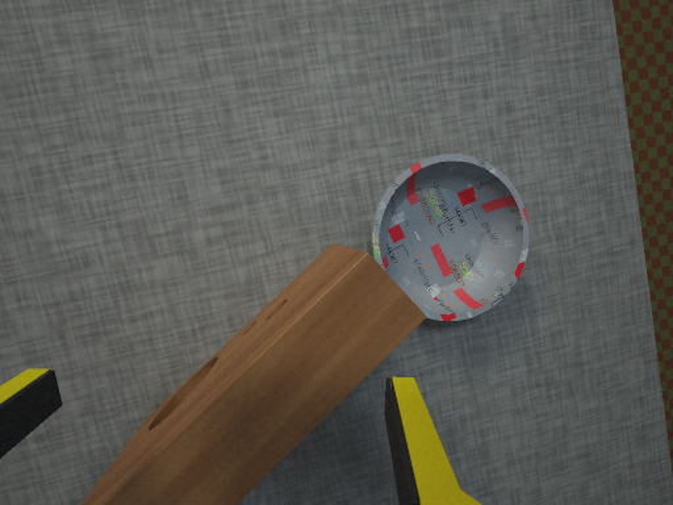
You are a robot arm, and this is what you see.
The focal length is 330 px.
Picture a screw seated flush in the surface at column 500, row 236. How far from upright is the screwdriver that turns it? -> 55°
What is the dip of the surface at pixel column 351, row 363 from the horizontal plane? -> 0°
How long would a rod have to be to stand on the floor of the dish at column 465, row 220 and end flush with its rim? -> 2.7cm
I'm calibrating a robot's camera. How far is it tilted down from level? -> 81°
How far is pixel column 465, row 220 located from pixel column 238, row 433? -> 20.3cm
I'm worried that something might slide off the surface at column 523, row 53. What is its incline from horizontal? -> 0°
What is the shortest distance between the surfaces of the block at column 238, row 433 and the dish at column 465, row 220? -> 0.5cm
